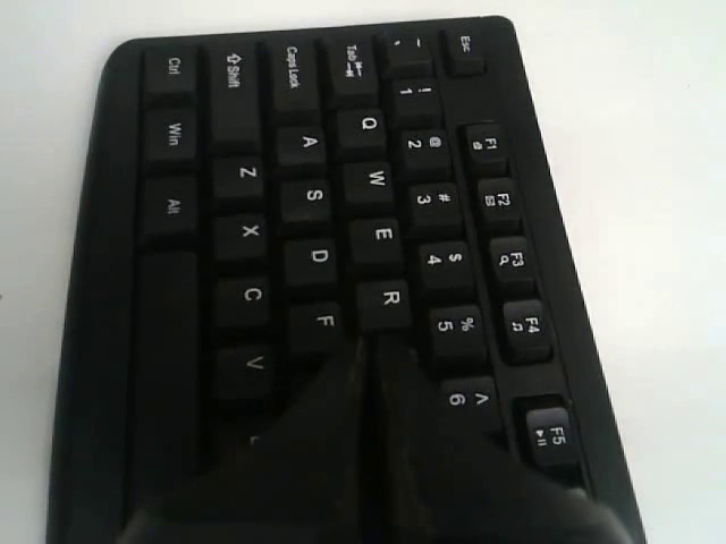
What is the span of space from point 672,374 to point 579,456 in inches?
2.03

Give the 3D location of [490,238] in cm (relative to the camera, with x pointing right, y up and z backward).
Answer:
(3.7, 0.3, -16.0)

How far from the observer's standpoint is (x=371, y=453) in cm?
10.6

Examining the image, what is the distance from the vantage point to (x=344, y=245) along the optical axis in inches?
6.28

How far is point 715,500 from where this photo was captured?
16.0 centimetres

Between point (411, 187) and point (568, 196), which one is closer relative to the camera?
point (411, 187)

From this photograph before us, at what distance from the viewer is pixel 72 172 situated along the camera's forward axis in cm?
18.2

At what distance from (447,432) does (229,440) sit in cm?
7.9

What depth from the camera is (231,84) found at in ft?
0.577

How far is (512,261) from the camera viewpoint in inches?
6.22

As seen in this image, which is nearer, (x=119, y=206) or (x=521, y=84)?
(x=119, y=206)

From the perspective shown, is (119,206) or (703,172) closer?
(119,206)

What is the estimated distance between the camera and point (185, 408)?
0.141 m

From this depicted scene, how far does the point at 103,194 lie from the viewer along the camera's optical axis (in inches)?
6.50

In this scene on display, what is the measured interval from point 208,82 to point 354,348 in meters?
0.111

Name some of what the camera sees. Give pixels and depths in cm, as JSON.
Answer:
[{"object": "keyboard", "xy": [244, 170], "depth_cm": 16.5}]

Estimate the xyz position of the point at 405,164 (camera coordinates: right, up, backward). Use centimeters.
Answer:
(1.3, 2.5, -16.8)

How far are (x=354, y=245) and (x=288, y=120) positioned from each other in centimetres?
4.7
